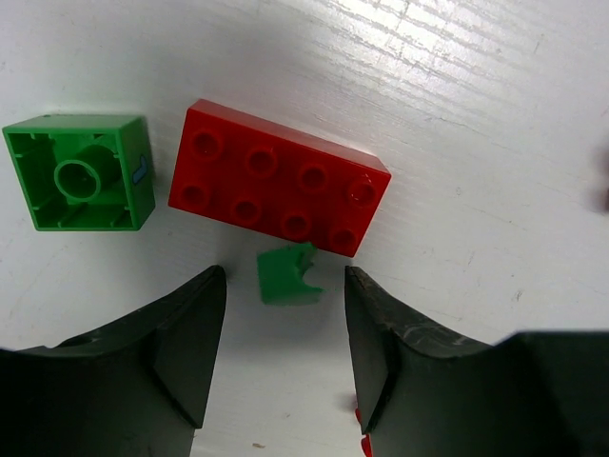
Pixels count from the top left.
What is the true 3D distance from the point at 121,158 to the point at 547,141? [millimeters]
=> Approximately 142 mm.
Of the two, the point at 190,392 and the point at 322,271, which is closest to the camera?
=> The point at 190,392.
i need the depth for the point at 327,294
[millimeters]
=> Approximately 159 mm.
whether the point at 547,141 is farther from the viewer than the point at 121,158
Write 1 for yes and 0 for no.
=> 1
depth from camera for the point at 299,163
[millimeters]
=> Approximately 111 mm.
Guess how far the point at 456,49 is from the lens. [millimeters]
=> Approximately 117 mm.
